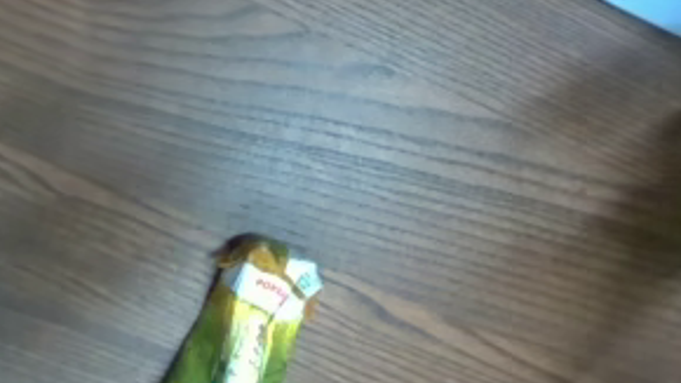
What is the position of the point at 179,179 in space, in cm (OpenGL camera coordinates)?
(-8.8, 0.7, -41.1)

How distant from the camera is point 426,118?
0.444 m

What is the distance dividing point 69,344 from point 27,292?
36mm

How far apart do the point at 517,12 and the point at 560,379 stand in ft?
0.729

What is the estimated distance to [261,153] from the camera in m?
0.421

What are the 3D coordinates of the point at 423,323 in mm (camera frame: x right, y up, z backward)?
(48, -76, -451)

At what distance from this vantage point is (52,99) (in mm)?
392

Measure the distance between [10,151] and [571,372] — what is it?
351 mm

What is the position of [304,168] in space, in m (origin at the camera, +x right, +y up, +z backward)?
(-0.021, 0.013, -0.427)

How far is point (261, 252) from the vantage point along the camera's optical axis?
39.1 centimetres

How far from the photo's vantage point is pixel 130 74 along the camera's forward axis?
0.401m

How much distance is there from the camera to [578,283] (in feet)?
1.557

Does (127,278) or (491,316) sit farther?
(491,316)

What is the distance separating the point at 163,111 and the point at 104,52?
0.044 metres

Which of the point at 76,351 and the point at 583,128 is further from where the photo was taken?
the point at 583,128

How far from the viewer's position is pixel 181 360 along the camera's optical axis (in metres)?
0.406

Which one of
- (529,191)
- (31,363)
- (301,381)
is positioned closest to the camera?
(31,363)

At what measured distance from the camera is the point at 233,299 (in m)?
0.383

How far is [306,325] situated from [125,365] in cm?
10.2

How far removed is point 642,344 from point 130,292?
314 millimetres

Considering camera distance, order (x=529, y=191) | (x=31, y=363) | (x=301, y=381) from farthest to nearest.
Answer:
(x=529, y=191), (x=301, y=381), (x=31, y=363)

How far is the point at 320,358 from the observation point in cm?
43.7

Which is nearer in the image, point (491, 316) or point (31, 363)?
point (31, 363)
